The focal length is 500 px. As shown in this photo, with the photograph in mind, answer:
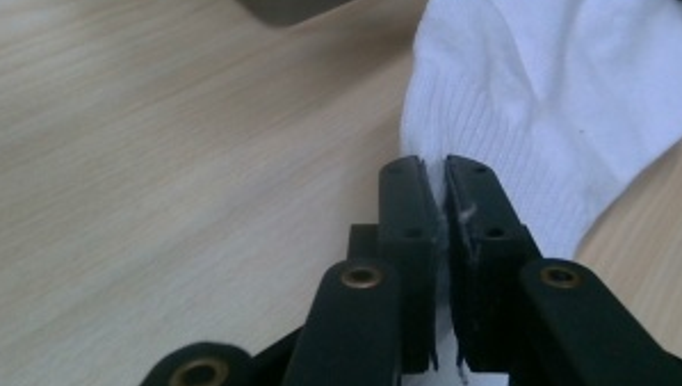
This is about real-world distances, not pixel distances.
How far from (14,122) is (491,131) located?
0.438 ft

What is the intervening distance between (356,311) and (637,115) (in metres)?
0.158

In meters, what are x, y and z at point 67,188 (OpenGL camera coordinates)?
(-0.073, 0.001, -0.141)

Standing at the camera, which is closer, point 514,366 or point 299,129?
point 514,366

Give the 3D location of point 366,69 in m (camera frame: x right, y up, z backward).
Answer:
(0.010, 0.047, -0.189)

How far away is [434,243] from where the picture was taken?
0.077 metres

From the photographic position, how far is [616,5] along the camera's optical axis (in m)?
0.175

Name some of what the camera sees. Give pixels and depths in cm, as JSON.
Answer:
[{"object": "sock", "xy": [573, 65], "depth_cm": 16.5}]

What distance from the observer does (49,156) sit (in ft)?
0.472

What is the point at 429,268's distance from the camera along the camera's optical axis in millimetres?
78

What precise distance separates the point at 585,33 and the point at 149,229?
6.28 inches

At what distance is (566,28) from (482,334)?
132mm

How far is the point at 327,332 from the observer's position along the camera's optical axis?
0.201 ft

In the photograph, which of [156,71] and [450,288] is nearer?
[450,288]

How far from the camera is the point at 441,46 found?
12.6cm

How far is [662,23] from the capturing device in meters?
0.184

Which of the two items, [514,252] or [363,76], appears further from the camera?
[363,76]

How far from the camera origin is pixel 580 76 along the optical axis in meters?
0.166
